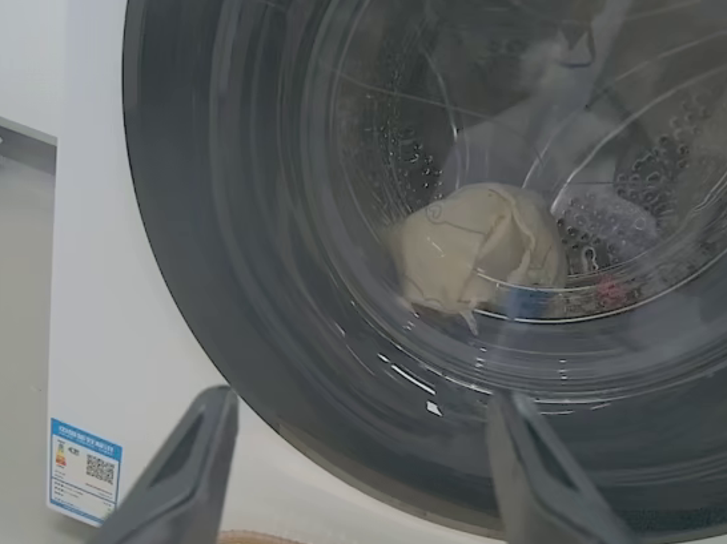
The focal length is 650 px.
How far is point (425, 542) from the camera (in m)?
0.50
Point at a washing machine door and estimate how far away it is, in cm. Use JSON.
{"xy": [225, 221], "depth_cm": 39.1}
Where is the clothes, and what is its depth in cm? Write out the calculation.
Pixel: (477, 244)
Opposite edges: (402, 287), (553, 217)
Size in pixels = sqrt((553 - 402)**2 + (287 - 217)**2) = 166 px
Physical size ~ 10.9 cm
Depth = focal length * physical size / size in pixels = 650 * 10.9 / 166 = 42.7 cm
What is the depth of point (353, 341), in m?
0.43
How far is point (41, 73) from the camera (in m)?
1.11
